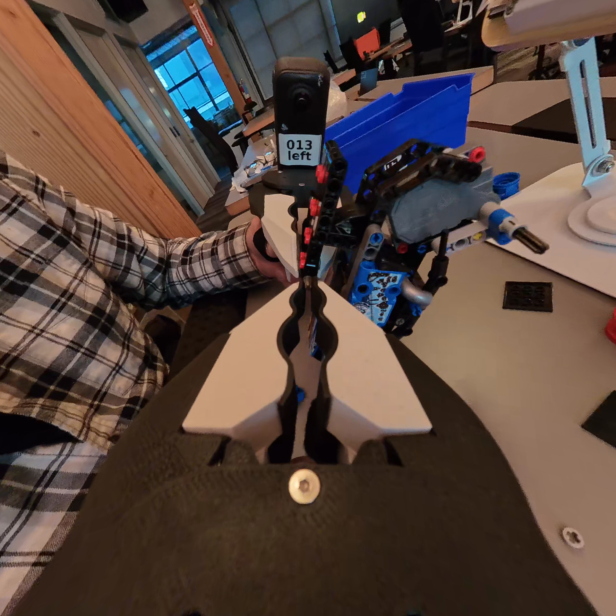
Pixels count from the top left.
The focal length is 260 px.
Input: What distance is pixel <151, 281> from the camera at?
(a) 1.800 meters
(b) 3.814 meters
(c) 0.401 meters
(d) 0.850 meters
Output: c
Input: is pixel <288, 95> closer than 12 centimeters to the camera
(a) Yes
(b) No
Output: b
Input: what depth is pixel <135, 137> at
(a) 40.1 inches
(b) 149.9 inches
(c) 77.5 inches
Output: b
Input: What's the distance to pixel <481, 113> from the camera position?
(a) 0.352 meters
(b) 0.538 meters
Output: b
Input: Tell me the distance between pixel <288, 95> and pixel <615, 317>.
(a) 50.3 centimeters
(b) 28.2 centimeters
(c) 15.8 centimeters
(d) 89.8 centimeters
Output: b
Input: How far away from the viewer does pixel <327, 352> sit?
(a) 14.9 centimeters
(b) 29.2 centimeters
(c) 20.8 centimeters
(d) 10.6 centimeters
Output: d
